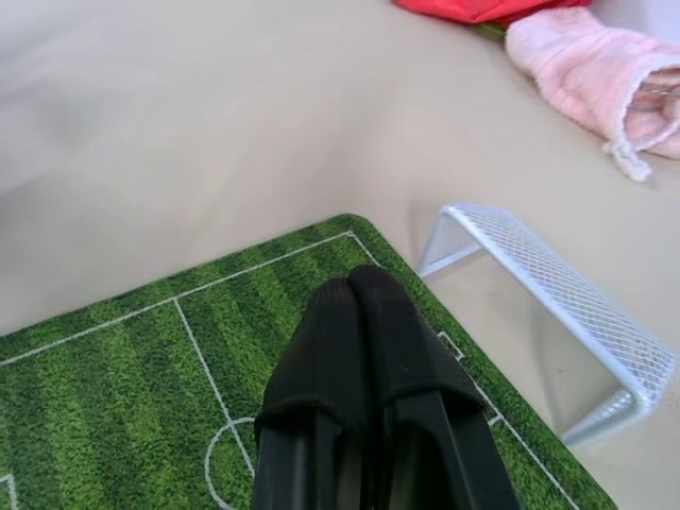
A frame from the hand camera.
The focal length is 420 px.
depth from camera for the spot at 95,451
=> Approximately 6.2 in.
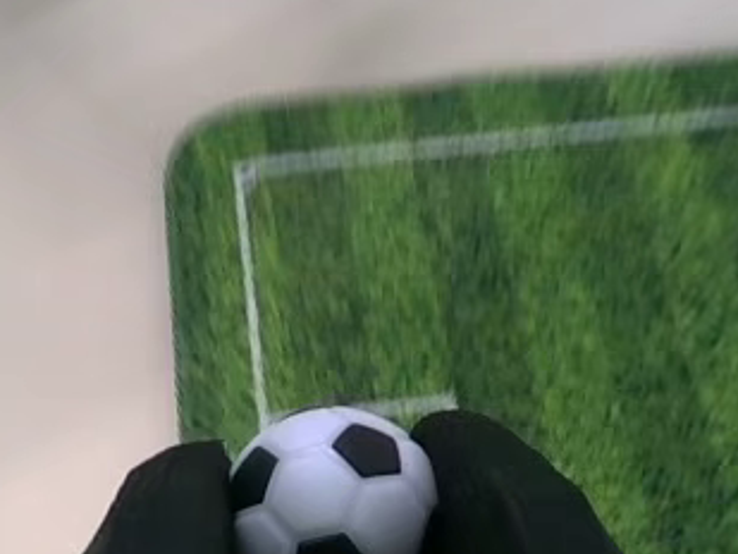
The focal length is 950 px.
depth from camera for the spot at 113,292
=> Approximately 6.2 in.
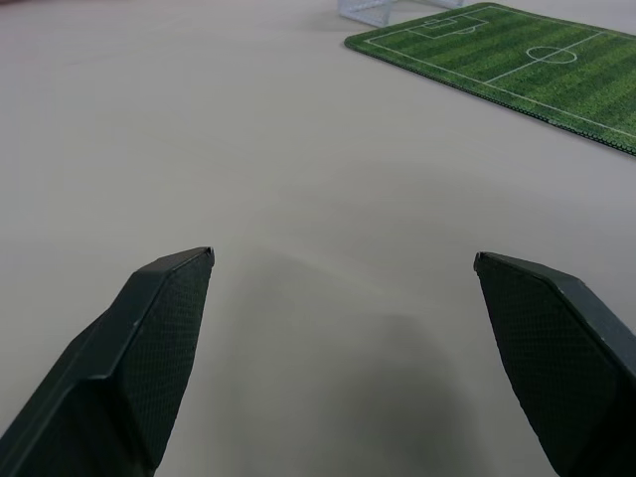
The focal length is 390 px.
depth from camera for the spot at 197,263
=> Approximately 3.5 in.
